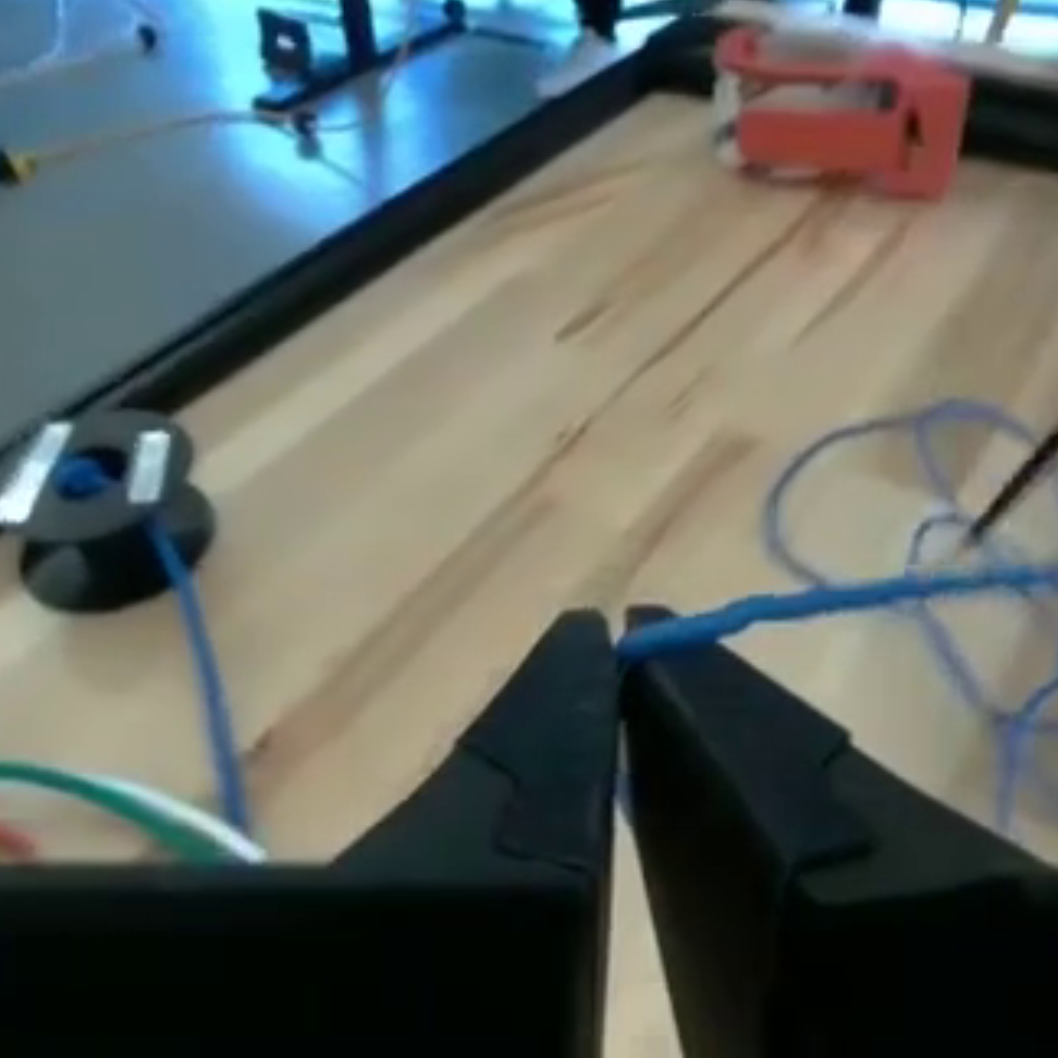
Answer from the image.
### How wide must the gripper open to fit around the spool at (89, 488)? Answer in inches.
2.1 inches

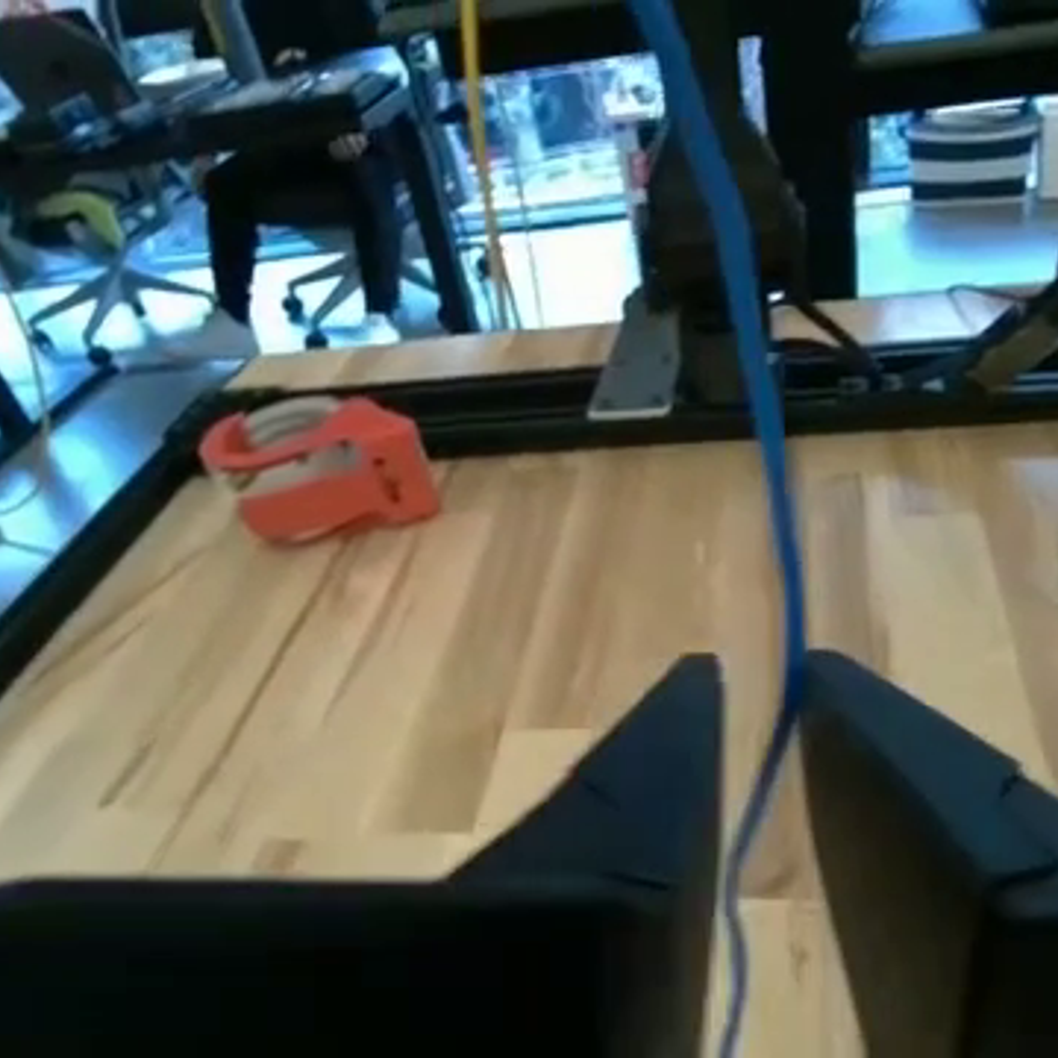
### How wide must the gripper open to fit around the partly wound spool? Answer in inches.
4.4 inches

